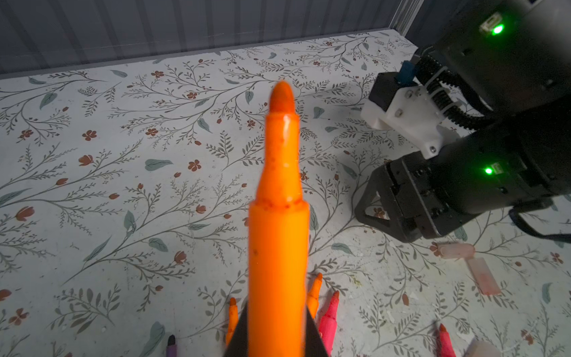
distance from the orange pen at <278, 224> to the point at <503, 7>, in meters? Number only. 0.147
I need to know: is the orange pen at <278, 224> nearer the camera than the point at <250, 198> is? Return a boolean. True
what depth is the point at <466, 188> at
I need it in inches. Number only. 6.9
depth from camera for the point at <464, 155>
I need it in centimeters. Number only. 17.6
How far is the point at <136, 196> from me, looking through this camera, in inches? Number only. 9.9
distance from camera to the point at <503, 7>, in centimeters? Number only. 11.2
